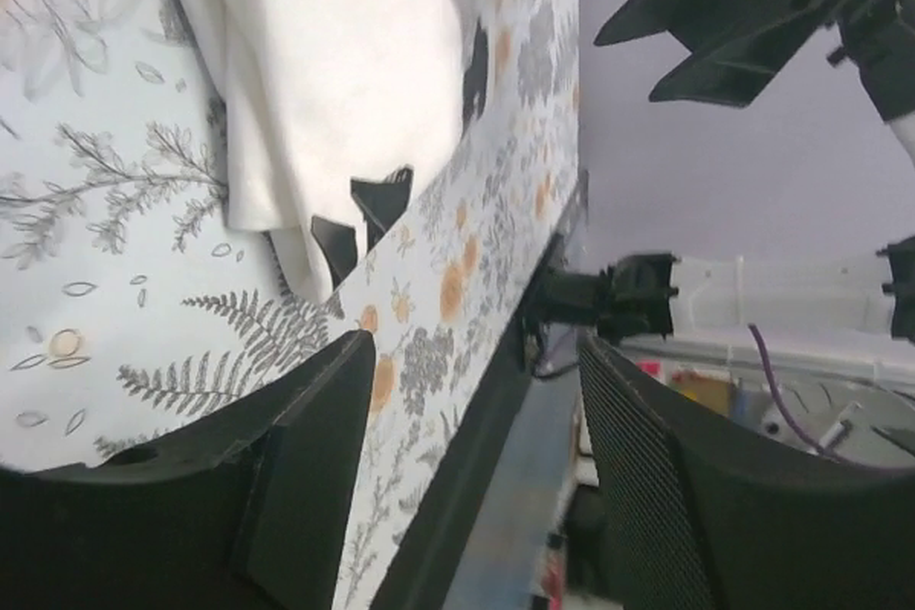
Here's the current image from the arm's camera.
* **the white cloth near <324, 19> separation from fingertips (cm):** 12.6
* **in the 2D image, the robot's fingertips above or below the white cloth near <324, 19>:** below
